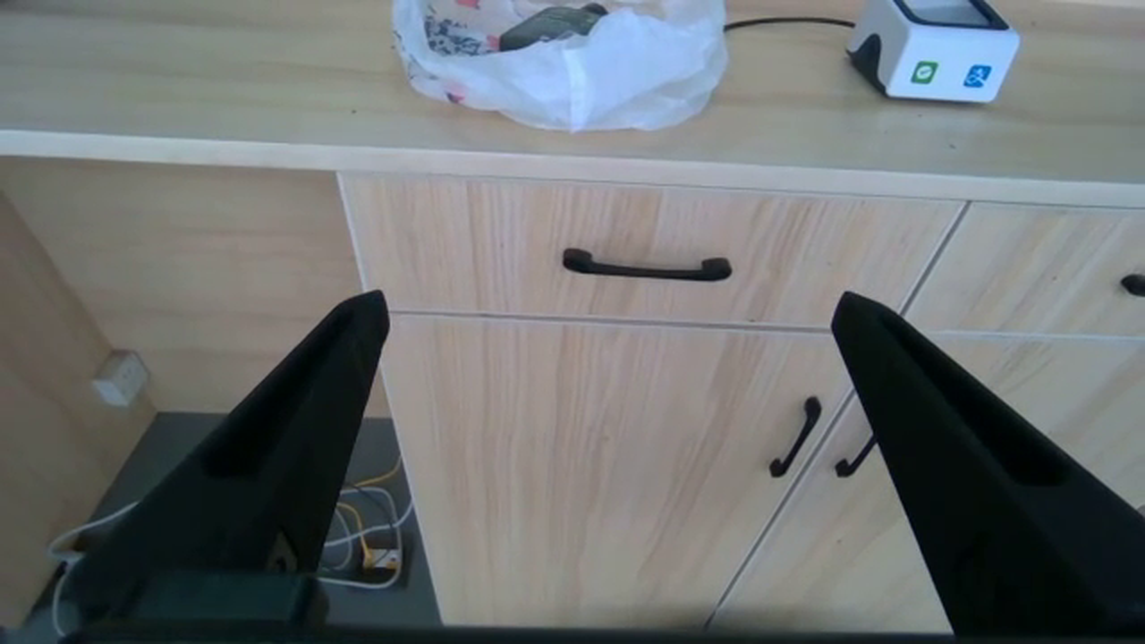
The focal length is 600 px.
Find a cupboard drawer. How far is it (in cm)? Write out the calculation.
Position in the image: (644, 251)
Edge pixels: (355, 239), (922, 267)
Span in pixels = sqrt((922 - 355)^2 + (267 - 239)^2) = 568 px
Real span: about 44.3 cm
Distance = focal length * real span / span in pixels = 600 * 44.3 / 568 = 46.8 cm
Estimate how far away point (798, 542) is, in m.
0.794
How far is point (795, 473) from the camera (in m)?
0.676
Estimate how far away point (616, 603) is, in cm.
92.7
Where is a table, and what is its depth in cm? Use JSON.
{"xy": [215, 90], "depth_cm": 44.9}
